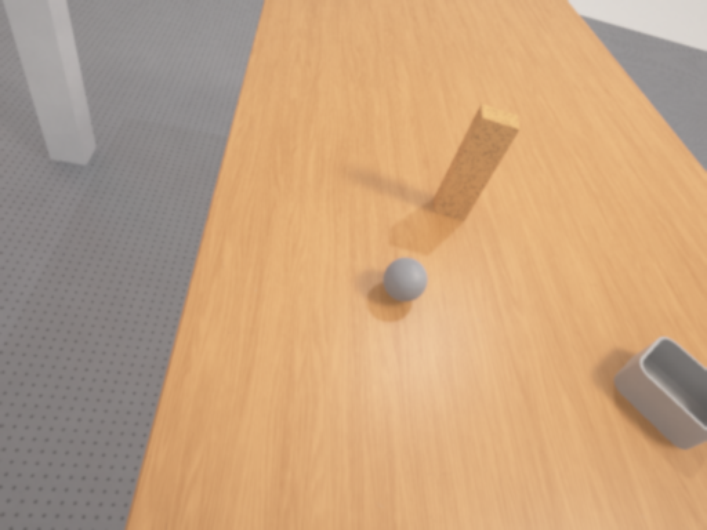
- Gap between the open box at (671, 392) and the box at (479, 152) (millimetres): 213
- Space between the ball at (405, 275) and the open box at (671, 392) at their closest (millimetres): 195
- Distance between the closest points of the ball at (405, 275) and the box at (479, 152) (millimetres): 110
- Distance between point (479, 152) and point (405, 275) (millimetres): 155
